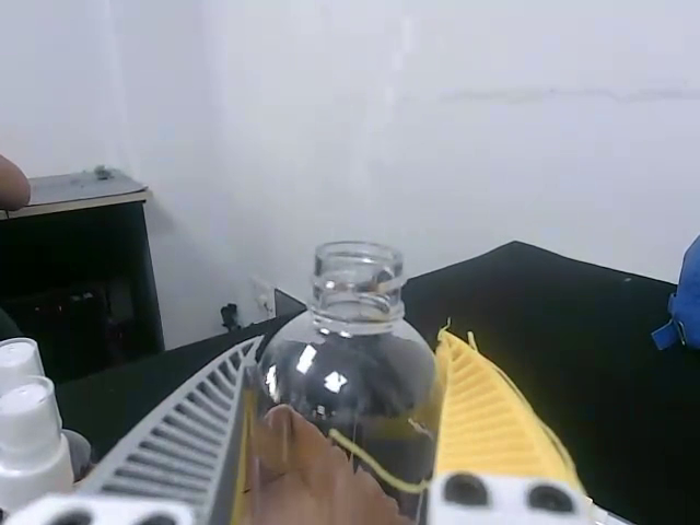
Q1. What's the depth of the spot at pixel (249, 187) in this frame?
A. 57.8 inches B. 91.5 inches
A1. A

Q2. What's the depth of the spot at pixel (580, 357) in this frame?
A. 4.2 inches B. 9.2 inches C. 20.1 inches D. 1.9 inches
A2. C

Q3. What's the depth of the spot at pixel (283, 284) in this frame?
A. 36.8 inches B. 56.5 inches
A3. B

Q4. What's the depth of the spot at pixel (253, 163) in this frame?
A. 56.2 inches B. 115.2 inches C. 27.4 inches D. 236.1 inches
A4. A

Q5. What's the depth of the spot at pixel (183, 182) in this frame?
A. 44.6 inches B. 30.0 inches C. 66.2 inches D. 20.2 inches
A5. C

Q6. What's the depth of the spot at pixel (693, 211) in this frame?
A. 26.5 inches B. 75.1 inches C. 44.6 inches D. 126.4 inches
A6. A

